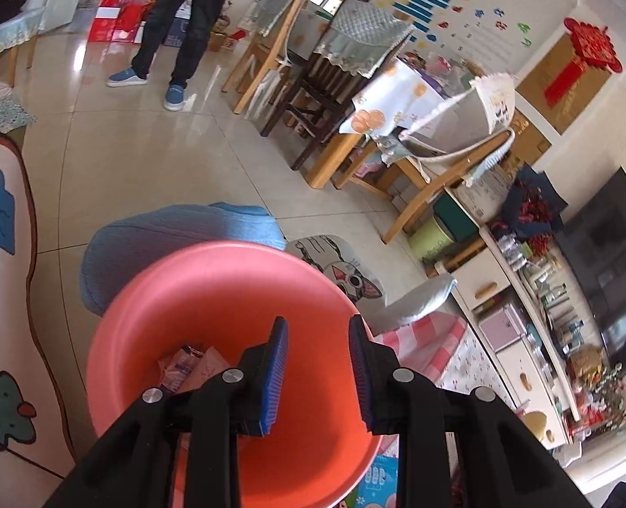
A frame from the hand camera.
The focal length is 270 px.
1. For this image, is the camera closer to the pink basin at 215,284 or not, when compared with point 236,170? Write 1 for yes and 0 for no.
1
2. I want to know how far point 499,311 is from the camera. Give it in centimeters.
~118.0 cm
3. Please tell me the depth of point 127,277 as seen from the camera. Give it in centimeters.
~20.3 cm
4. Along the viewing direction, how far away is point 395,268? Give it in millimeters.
~1362 mm
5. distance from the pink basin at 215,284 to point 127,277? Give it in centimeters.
~8.5 cm
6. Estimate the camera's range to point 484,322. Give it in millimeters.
~1248 mm
